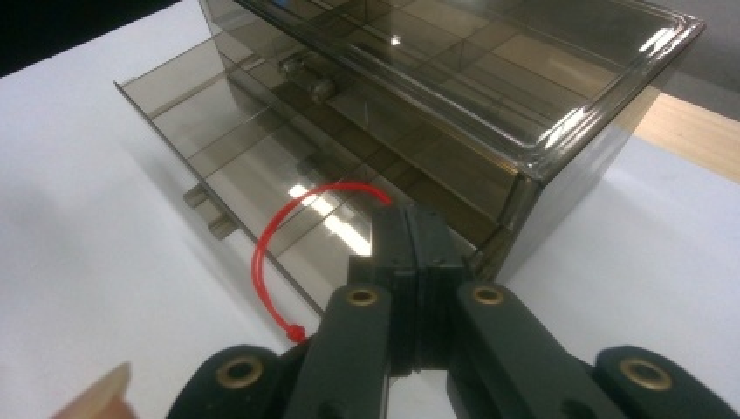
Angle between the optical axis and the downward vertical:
35°
